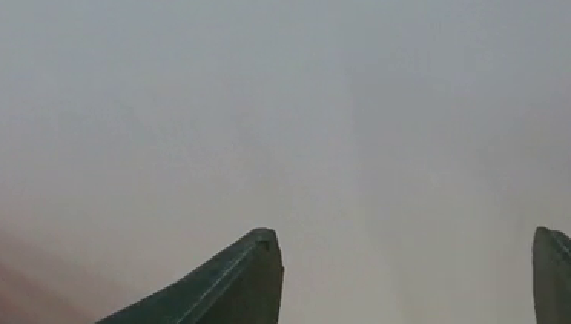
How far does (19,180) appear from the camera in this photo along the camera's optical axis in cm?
31.5

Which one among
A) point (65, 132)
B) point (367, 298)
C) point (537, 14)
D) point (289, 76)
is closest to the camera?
point (537, 14)

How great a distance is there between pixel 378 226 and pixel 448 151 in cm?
5.7

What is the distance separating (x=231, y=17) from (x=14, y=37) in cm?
8.3

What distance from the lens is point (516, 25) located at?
6.99 inches

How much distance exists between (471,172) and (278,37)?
0.082 metres

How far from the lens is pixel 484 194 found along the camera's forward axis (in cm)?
23.3

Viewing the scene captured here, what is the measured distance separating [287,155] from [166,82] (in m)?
0.050

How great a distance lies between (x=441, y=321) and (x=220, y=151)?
13.8cm

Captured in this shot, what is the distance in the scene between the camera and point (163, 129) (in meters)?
0.259

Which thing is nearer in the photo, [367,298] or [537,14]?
[537,14]

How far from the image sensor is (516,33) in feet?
0.588

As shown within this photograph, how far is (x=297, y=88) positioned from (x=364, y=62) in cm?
2.7

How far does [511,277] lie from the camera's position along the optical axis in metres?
0.267

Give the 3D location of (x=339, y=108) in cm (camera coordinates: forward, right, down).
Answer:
(22.3, 1.9, -1.8)

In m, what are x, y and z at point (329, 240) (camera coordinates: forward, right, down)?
(0.283, 0.020, 0.033)

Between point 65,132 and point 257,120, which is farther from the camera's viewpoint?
point 65,132

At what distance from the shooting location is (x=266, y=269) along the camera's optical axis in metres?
0.136

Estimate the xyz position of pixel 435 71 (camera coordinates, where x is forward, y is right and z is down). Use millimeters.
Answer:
(198, 46, -28)

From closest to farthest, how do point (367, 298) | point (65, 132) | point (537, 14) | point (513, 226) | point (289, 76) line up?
point (537, 14) < point (289, 76) < point (513, 226) < point (65, 132) < point (367, 298)

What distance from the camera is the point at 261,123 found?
24.0 cm

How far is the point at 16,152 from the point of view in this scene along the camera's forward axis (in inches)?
11.73
